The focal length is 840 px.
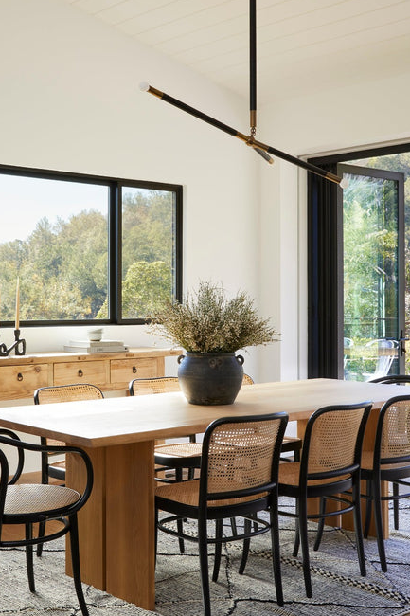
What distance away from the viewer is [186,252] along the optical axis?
620cm

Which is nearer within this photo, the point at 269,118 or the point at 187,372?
the point at 187,372

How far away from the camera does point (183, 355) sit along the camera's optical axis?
3.79 meters

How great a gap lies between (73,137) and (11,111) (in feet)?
1.62

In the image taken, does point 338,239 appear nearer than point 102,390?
No

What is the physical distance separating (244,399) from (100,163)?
91.5 inches

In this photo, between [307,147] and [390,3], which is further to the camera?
[307,147]

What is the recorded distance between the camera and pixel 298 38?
5.44 meters

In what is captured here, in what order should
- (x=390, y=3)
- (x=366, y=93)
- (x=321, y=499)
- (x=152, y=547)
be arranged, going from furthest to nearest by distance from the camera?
1. (x=366, y=93)
2. (x=390, y=3)
3. (x=321, y=499)
4. (x=152, y=547)

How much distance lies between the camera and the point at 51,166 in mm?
5382

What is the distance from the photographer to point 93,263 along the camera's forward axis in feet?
18.9

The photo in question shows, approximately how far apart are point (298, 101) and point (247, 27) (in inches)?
39.5

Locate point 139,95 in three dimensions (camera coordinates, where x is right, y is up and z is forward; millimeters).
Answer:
(-460, 1497, 5849)

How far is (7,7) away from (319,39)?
78.4 inches

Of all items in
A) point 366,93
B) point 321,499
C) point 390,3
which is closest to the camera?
point 321,499

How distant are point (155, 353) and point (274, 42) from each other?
2.19m

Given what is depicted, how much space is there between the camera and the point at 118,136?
18.9 feet

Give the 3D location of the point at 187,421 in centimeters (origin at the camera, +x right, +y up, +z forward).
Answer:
(-7, -44, 324)

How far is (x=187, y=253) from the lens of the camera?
620cm

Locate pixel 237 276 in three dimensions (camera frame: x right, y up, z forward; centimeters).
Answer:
(25, 25, 647)

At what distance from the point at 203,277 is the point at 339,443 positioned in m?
2.87

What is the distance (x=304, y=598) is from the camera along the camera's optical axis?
3.41 meters

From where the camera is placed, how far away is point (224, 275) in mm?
6392
